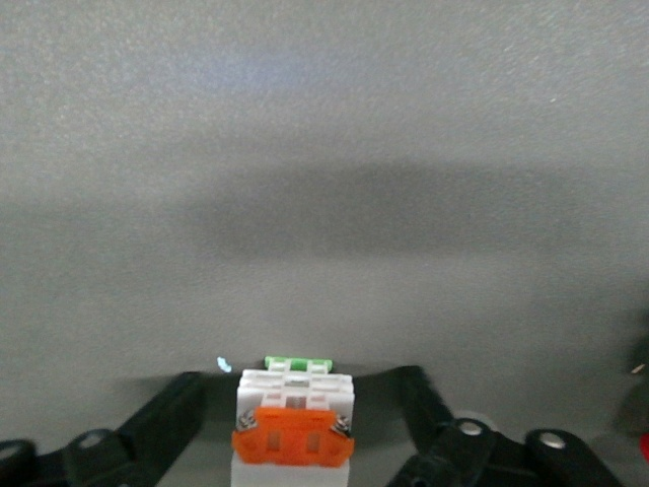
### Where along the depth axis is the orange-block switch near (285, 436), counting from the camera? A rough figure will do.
Maybe 0.12 m.

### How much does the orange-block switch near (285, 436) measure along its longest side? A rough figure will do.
I make the orange-block switch near (285, 436) about 0.04 m.

